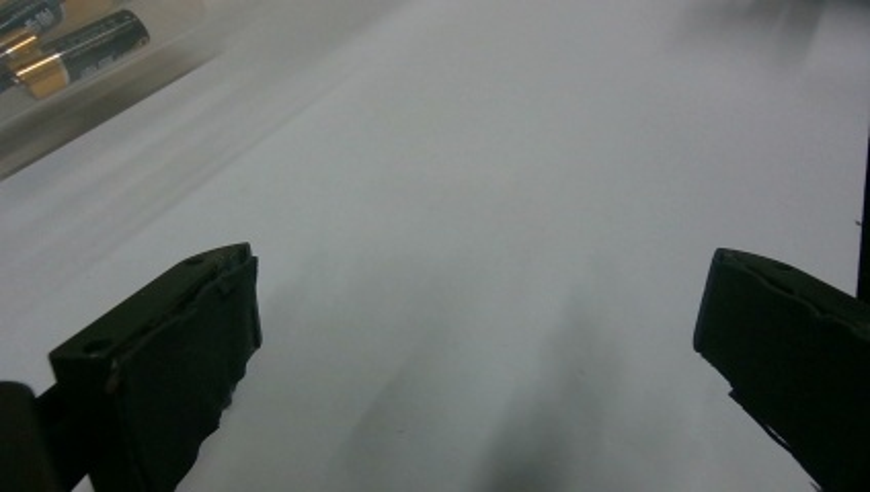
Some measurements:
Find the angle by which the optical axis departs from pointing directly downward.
about 35°
